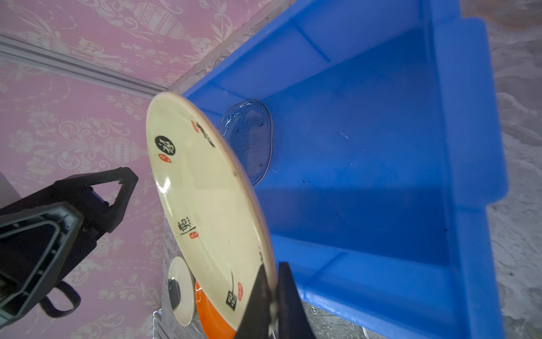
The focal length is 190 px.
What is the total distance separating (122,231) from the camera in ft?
2.00

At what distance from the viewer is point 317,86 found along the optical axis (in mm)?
258

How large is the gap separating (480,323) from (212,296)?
0.16 m

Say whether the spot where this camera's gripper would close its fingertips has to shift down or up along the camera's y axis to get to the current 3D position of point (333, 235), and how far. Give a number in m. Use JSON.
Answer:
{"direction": "down", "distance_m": 0.030}

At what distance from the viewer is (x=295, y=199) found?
0.27 metres

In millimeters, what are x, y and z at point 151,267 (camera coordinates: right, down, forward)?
(-423, 335, 664)

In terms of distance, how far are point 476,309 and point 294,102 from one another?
254 millimetres

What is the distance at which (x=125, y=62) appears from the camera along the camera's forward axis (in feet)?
1.79

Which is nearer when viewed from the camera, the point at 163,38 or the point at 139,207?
the point at 163,38

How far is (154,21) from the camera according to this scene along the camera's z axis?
0.40m

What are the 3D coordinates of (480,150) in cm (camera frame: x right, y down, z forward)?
(10.2, -0.7, 9.3)

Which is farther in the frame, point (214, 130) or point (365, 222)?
point (365, 222)

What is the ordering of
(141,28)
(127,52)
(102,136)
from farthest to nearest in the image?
1. (102,136)
2. (127,52)
3. (141,28)

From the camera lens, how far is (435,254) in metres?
0.17

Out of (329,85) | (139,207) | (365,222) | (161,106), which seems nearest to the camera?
(161,106)

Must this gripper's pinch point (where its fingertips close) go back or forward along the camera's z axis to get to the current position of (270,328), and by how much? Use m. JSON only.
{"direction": "back", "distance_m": 0.035}

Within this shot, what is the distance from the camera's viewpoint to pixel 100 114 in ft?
1.91

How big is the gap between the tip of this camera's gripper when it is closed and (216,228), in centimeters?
6.5

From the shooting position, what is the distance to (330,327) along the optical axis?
0.24 m

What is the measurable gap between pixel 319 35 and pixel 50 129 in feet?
2.34

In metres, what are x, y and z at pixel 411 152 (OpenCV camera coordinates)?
(0.135, -0.012, 0.186)

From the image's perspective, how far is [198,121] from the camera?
8.9cm

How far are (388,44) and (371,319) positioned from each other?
0.23m

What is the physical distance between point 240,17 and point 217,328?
0.59m

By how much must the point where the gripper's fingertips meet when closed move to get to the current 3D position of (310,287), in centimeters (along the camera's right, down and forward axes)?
(3.2, 4.2, 6.0)

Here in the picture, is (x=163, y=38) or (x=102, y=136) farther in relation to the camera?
(x=102, y=136)

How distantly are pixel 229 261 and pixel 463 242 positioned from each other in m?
0.14
